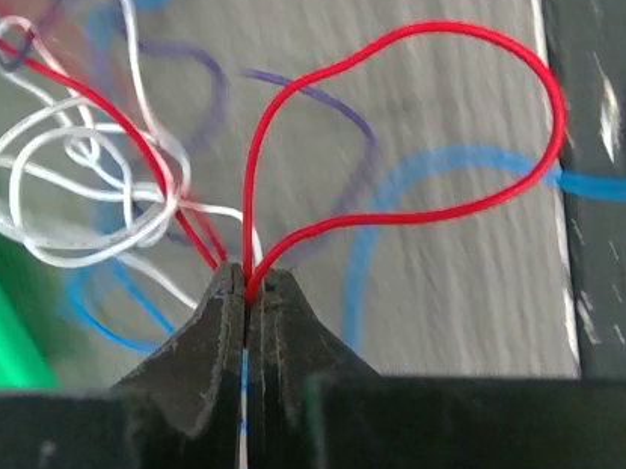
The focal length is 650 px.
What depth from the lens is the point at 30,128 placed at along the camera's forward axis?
18.8cm

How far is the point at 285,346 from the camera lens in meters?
0.094

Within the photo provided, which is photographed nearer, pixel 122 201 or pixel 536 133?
pixel 536 133

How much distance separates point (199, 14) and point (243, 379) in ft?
0.373

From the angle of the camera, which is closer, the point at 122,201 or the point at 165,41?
the point at 165,41

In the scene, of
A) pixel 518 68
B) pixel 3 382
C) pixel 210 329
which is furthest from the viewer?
pixel 3 382

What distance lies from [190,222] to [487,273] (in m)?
0.085

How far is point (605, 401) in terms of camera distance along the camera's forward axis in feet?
0.116

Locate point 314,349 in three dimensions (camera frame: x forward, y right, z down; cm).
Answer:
(9.4, 0.0, 1.6)

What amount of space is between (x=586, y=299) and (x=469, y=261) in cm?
3.1

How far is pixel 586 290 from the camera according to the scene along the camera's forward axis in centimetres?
17.6

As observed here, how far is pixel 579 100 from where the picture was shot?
0.158m

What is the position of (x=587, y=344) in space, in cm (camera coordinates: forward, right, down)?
(18.2, 7.3, 2.9)

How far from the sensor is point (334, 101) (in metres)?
0.169

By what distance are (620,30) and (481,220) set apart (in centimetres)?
5.6

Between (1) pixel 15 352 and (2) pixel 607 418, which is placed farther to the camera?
(1) pixel 15 352

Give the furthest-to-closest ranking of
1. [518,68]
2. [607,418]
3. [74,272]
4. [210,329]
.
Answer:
[74,272] > [518,68] > [210,329] > [607,418]

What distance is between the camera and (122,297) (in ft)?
0.676

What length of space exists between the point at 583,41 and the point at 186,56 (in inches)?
3.89

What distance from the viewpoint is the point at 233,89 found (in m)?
0.173

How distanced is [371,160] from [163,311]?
8.3 cm

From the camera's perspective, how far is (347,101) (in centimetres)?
16.9

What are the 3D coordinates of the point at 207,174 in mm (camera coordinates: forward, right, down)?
(184, -30, -17)
